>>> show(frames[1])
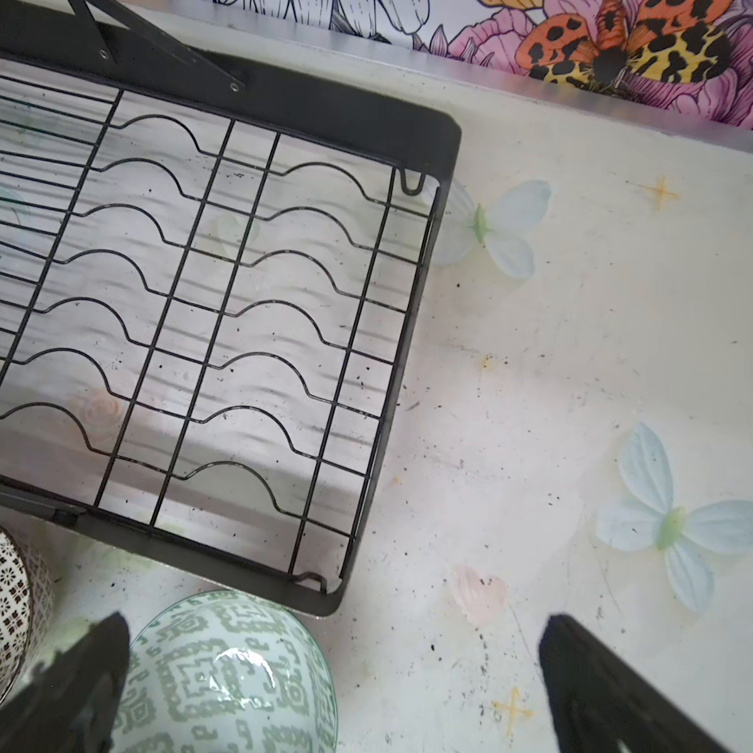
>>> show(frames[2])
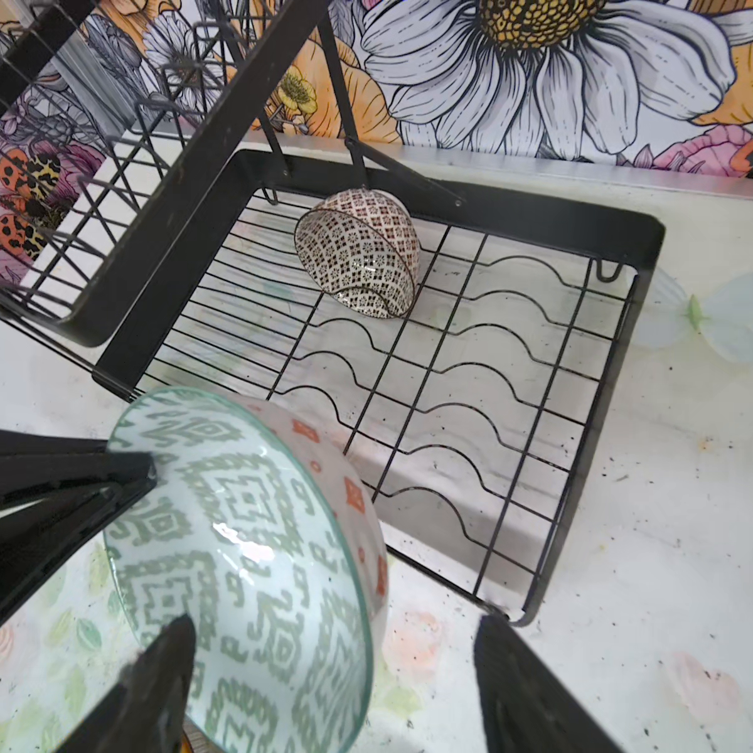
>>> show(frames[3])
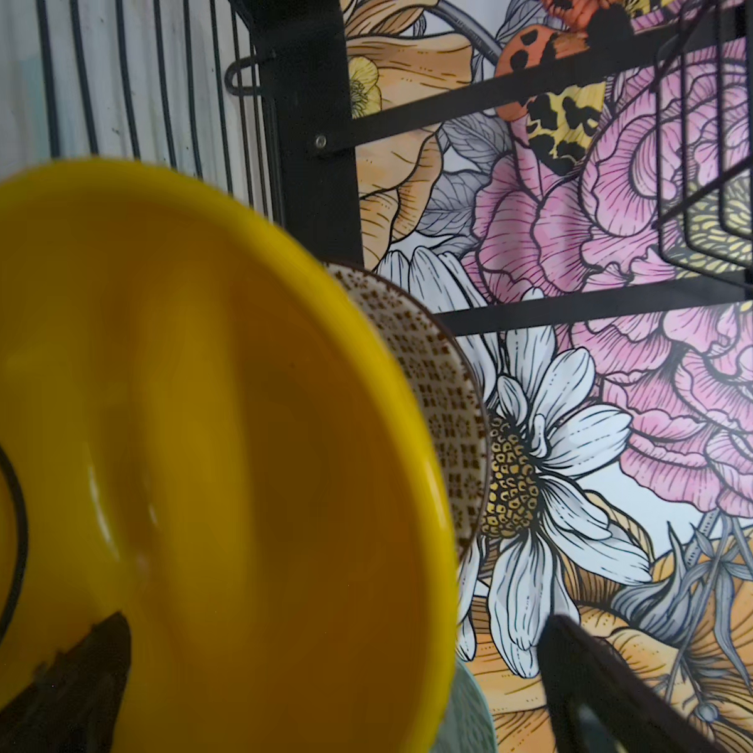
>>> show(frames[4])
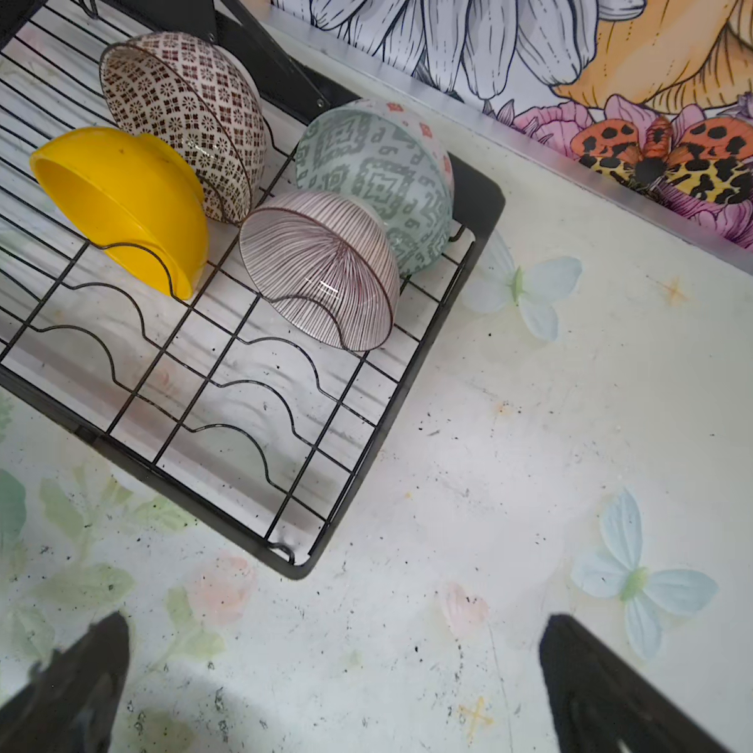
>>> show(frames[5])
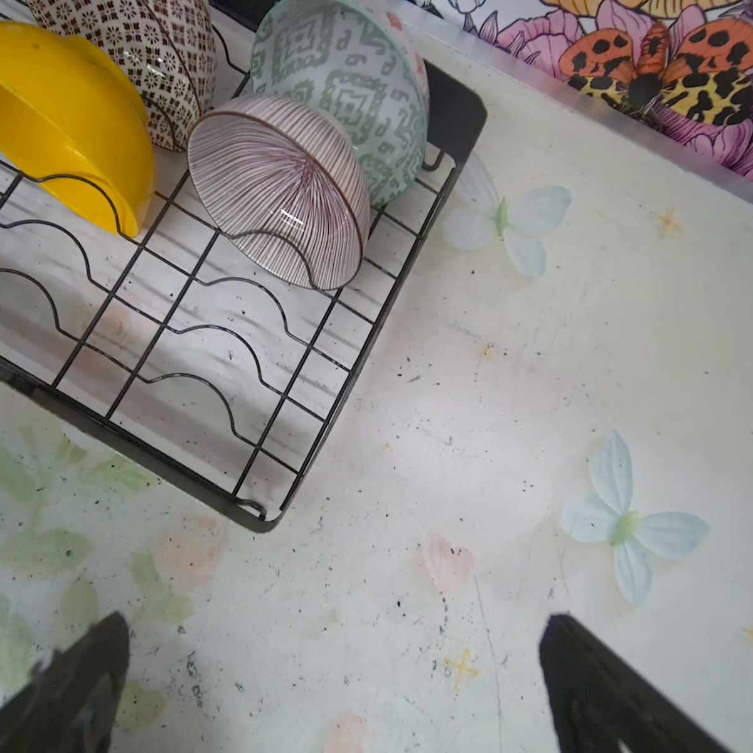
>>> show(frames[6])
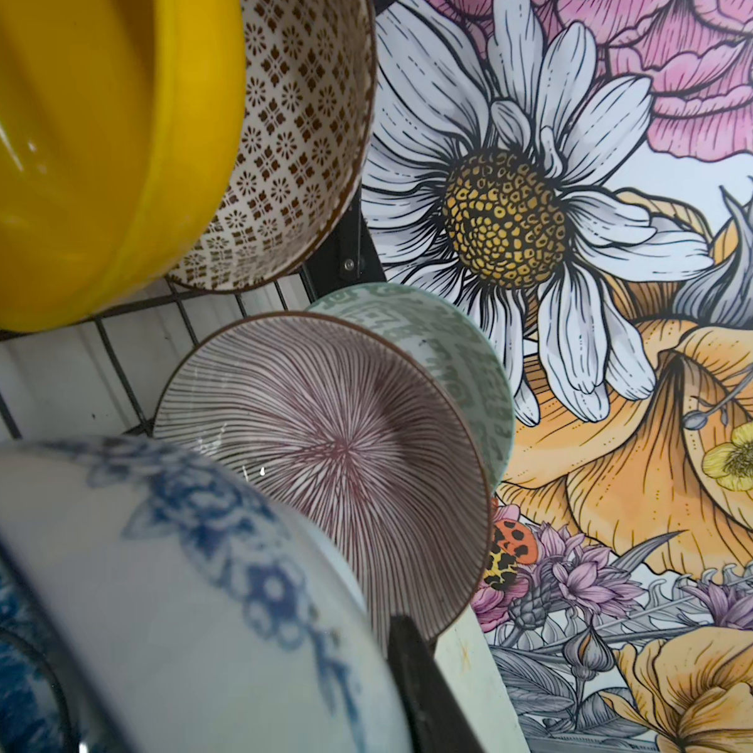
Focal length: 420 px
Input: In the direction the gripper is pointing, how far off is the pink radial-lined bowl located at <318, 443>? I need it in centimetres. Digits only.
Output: 9.1
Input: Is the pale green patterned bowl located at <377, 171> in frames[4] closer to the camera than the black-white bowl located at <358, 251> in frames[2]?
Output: Yes
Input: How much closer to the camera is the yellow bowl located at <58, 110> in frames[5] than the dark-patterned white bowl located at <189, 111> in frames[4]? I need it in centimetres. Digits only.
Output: 5.5
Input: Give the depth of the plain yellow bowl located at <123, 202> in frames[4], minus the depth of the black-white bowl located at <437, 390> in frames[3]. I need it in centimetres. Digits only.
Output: 10.2
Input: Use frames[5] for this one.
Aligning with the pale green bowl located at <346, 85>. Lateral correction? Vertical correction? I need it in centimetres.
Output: 1.1 to the right / 13.7 up
